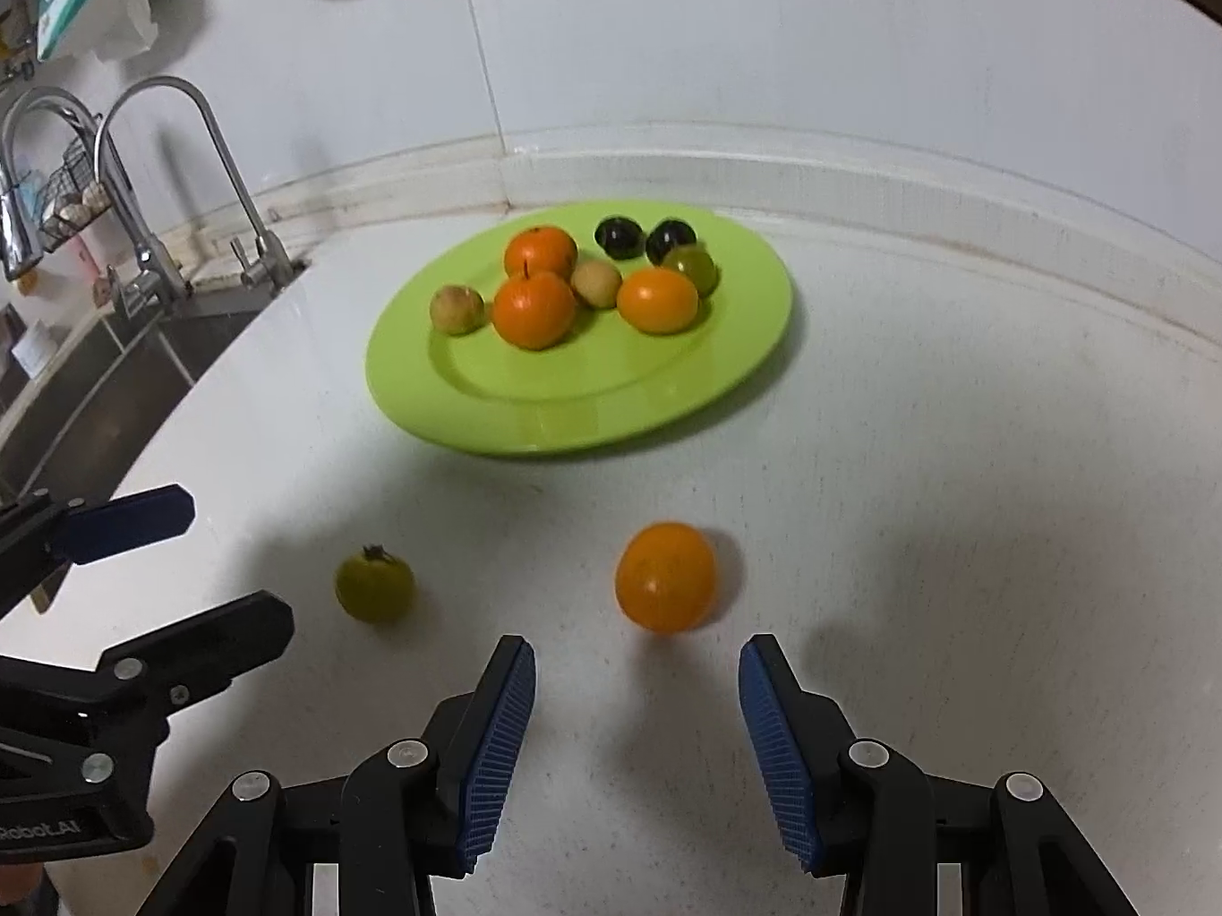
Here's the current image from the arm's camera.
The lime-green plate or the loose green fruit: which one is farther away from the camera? The lime-green plate
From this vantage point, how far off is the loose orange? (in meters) ~0.157 m
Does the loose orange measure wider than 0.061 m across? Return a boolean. False
